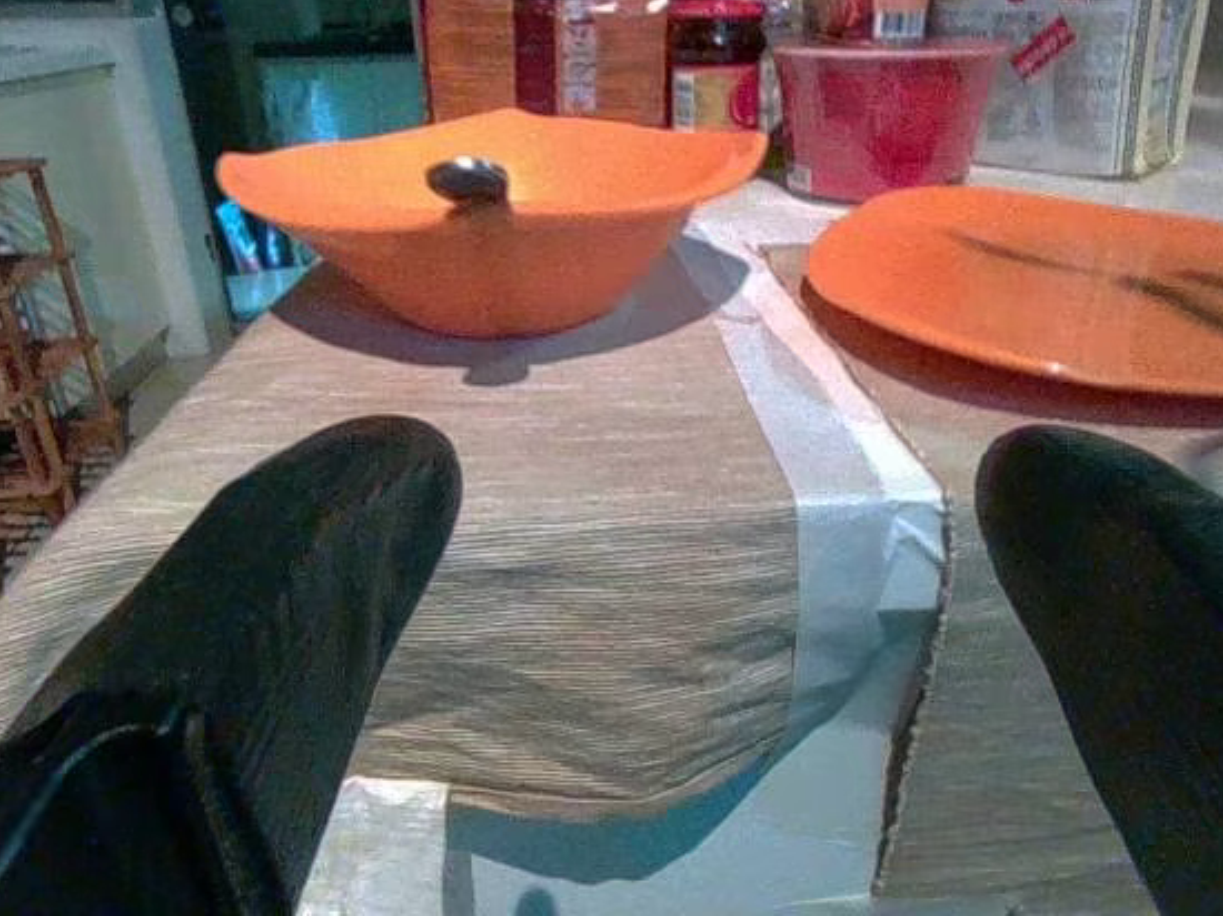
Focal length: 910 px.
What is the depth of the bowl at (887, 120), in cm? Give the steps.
Real size ≈ 10.2 cm
Edges: (785, 123), (980, 119)
Size in the image = √((980 − 785)² + (123 − 119)²) = 195 px
Depth = focal length × real size / size in the image = 910 × 10.2 / 195 = 47.6 cm
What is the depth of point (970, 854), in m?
0.293
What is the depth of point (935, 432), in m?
0.250
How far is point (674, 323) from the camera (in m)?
0.331
